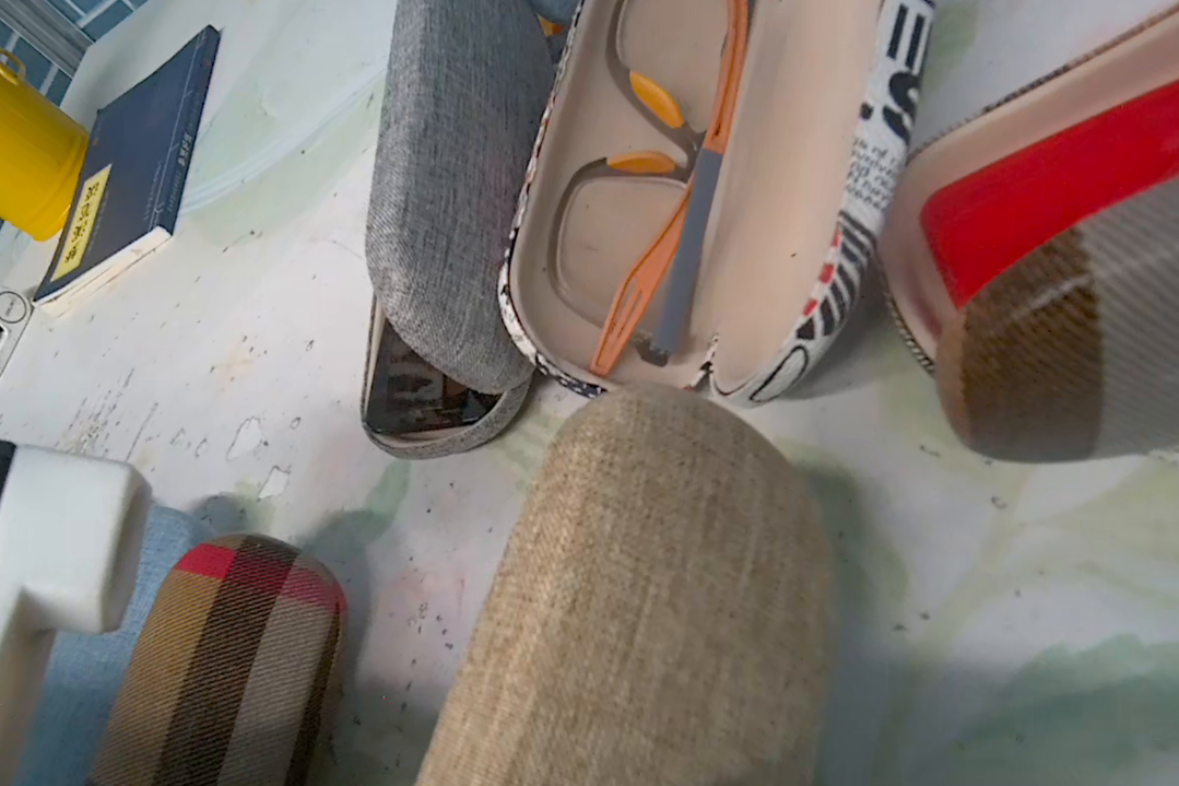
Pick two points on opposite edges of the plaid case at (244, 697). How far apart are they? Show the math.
Real size ≈ 5.9 cm
Endpoints: (130, 662), (316, 719)
Size in the image = sqrt((316 - 130)^2 + (719 - 662)^2) = 195 px
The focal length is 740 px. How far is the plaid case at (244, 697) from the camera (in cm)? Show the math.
Depth = focal length * real size / size in the image = 740 * 5.9 / 195 = 22.4 cm
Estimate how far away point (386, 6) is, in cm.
40.6
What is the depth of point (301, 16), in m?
0.471
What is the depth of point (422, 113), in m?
0.189
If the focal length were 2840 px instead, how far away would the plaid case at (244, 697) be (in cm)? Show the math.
Depth = focal length * real size / size in the image = 2840 * 5.9 / 195 = 85.9 cm
